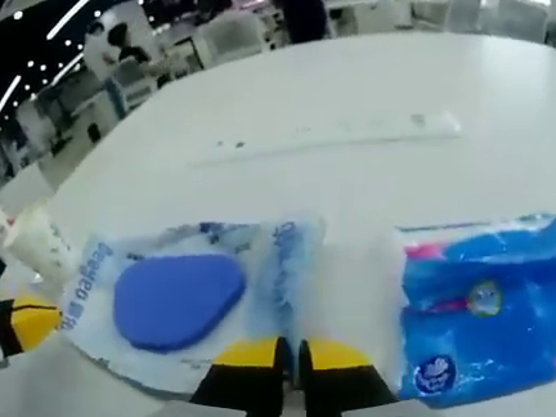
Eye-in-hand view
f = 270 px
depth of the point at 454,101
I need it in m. approximately 0.263 m
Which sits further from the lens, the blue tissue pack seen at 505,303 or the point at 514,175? the point at 514,175
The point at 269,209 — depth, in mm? approximately 213 mm
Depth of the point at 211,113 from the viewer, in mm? approximately 428 mm
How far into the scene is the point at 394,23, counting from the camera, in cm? approximately 211.1 cm
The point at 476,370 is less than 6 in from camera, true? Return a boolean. true
